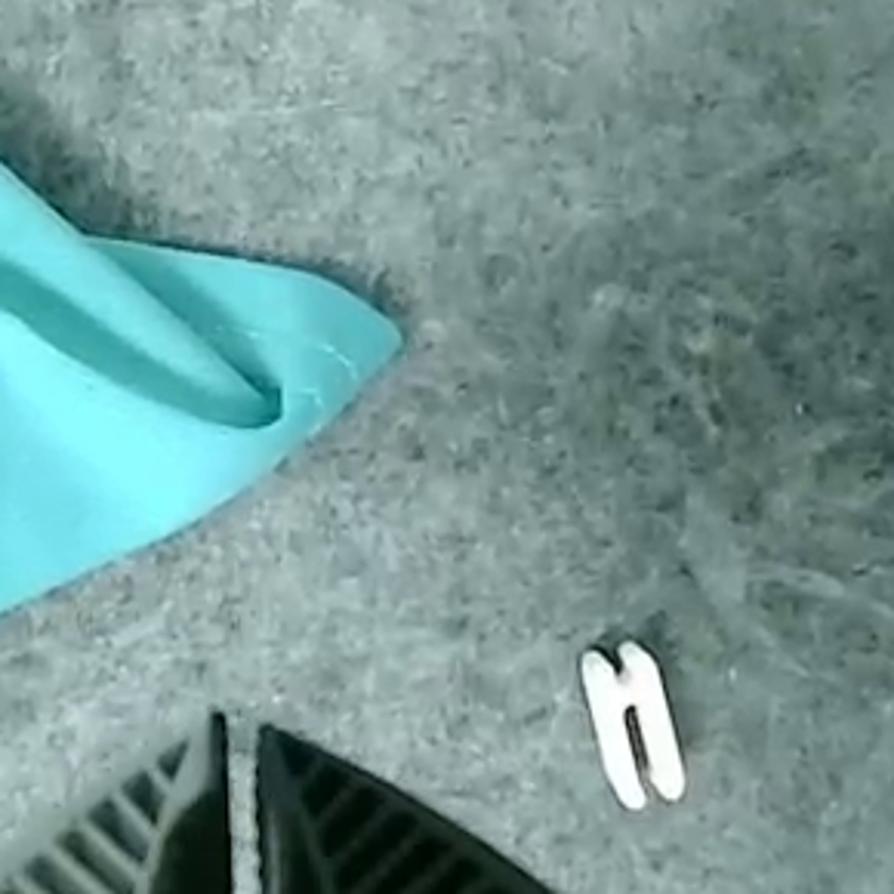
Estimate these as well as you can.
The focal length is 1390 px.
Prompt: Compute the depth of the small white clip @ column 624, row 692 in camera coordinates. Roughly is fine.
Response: approximately 18 centimeters

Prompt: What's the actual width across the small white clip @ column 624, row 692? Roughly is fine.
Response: approximately 1 centimeter

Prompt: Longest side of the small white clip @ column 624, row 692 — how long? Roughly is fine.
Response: approximately 2 centimeters

